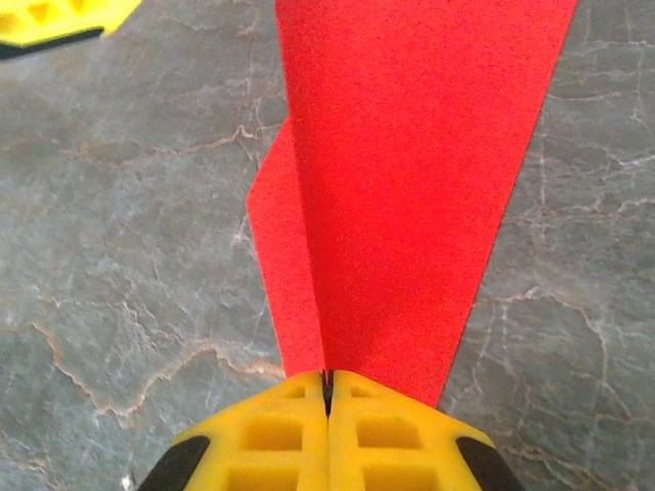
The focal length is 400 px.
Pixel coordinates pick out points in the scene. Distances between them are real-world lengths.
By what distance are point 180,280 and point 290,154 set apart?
0.220 ft

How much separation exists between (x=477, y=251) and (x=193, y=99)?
0.16 meters

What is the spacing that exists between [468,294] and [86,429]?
153 mm

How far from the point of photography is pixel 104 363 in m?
0.16

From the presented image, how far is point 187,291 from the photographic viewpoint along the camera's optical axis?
157 millimetres

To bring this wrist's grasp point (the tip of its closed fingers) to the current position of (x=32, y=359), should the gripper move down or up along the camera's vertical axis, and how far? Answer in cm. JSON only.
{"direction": "down", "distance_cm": 2.0}

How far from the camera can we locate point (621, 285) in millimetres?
94

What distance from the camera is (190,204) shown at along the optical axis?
176mm

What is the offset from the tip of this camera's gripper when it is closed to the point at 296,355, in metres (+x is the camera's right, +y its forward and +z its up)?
(-0.011, 0.032, 0.000)

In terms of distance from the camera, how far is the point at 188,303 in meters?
0.15

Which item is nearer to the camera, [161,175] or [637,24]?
[637,24]

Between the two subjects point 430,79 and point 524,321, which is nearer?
point 524,321

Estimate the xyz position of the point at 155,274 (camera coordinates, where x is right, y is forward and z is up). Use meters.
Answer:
(-0.075, 0.170, -0.014)

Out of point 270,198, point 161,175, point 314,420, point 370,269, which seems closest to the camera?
point 314,420

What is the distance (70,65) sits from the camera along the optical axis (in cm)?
30.1

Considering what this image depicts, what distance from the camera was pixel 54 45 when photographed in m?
0.13

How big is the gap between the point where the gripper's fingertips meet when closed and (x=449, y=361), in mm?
33

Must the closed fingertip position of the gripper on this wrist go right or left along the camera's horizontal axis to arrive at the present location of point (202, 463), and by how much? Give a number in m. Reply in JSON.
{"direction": "left", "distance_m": 0.019}

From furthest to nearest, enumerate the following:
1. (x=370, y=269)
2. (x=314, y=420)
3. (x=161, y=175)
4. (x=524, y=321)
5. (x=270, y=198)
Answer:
(x=161, y=175)
(x=270, y=198)
(x=370, y=269)
(x=524, y=321)
(x=314, y=420)

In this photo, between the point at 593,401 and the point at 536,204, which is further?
the point at 536,204

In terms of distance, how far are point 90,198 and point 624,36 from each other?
242 millimetres

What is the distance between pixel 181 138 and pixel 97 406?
4.91 inches

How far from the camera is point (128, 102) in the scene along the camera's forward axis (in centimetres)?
23.6

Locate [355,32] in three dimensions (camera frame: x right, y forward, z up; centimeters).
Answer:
(1.0, 15.8, 8.4)

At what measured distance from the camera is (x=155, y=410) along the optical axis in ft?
0.47

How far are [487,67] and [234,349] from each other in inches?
4.98

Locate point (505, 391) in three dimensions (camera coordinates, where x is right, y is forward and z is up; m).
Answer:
(0.042, 0.097, -0.036)
